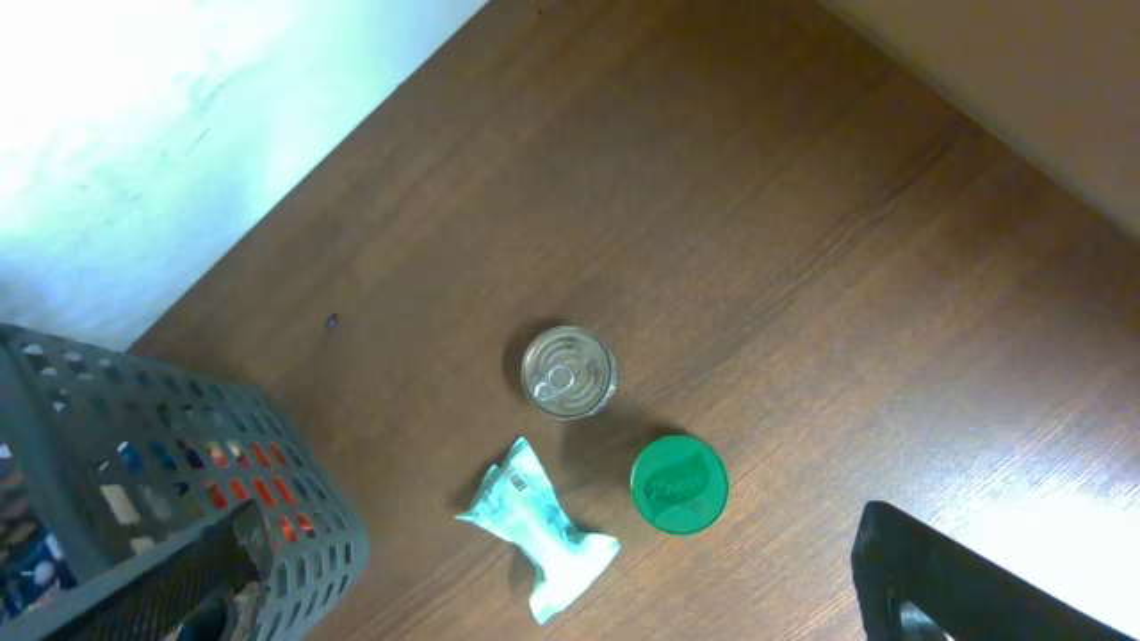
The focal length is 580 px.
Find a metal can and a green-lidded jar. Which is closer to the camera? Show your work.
Metal can: pixel (569, 371), depth ≈ 47.1 cm
Green-lidded jar: pixel (679, 481), depth ≈ 38.8 cm
Comparison: 38.8 < 47.1
Answer: green-lidded jar
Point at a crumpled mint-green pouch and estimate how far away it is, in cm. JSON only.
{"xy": [540, 531], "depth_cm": 43.9}
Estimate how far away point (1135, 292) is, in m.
0.419
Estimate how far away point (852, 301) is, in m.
0.462
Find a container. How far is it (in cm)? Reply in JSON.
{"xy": [161, 444], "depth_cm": 35.6}
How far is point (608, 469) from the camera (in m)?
0.480
